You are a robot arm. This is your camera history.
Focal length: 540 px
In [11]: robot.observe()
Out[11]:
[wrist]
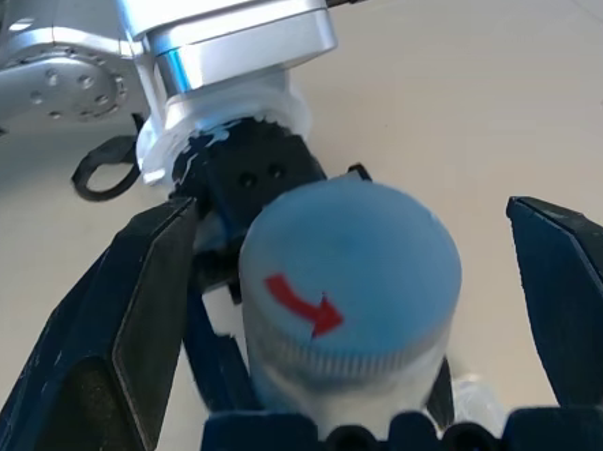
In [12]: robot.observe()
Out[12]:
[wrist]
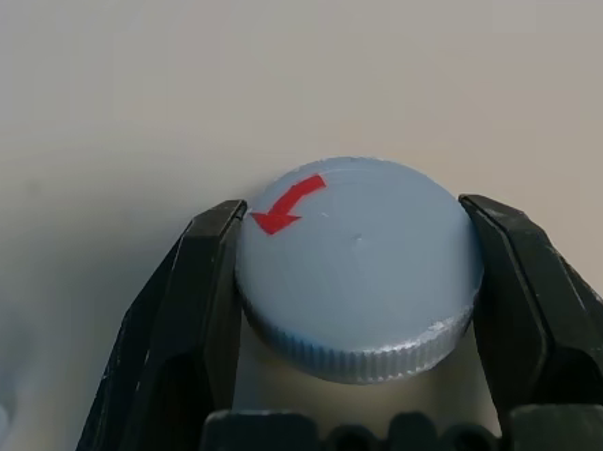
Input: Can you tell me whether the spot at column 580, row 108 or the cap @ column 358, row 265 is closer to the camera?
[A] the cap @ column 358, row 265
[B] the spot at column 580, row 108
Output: A
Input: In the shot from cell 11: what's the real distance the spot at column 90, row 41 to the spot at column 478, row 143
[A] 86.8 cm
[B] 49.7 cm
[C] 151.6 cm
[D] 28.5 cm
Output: D
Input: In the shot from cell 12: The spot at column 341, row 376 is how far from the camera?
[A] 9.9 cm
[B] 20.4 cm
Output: A
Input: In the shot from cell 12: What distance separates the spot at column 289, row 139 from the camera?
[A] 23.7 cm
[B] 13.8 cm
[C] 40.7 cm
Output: B
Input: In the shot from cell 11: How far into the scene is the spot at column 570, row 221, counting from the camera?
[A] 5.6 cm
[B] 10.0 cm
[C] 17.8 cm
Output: B
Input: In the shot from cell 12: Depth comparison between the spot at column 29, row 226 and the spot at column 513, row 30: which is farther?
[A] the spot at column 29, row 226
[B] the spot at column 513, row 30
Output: B
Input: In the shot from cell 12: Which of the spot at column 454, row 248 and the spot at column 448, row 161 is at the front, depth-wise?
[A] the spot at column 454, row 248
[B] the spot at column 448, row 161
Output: A
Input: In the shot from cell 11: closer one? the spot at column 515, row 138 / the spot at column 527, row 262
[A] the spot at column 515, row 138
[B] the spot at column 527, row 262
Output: B
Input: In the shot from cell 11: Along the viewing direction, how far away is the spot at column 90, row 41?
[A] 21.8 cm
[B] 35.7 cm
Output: A
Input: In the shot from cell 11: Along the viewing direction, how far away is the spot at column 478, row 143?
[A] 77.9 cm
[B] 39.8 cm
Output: B
